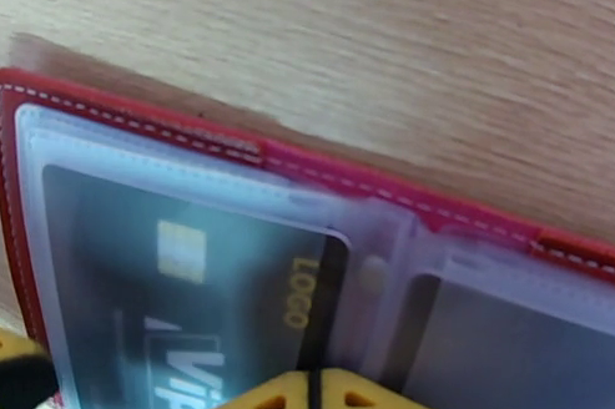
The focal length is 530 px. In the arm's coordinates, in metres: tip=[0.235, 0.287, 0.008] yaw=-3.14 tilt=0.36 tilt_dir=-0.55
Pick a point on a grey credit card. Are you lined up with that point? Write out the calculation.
Grey credit card: pixel (200, 301)
Going straight down, the gripper lands at: (330, 377)
Error right in the picture ≈ -0.022 m
Error up in the picture ≈ 0.019 m
Picture right, in the arm's axes = (cos(yaw), sin(yaw)) = (cos(-3.14), sin(-3.14)) = (-1.000, -0.002)
Picture up, in the arm's axes = (-sin(yaw), cos(yaw)) = (0.002, -1.000)
Move = error right × picture right + error up × picture up = -0.022 × (-1.000, -0.002) + 0.019 × (0.002, -1.000) = (0.022, -0.019) m
New position = tip + move = (0.235, 0.287) + (0.022, -0.019) = (0.257, 0.268) m
Length of the move = √(0.022² + (-0.019)²) = 0.029 m
Lined up (within 0.02 m)? 0.029 ≥ 0.02, so no
